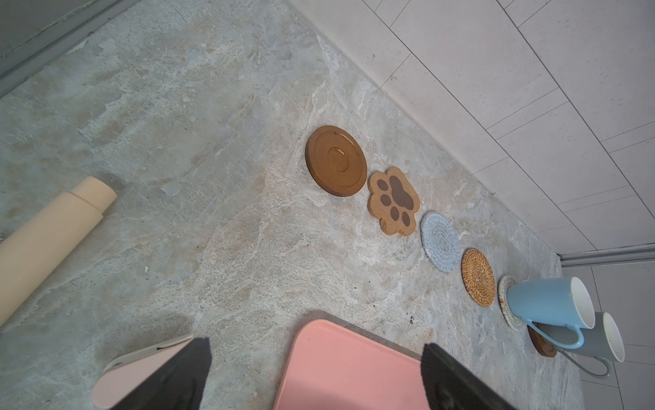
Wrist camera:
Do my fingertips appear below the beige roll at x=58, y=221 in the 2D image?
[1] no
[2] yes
[2]

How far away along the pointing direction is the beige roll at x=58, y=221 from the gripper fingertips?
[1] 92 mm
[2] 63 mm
[1]

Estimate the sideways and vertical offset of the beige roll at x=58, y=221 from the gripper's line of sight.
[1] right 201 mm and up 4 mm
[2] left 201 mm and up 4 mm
[2]

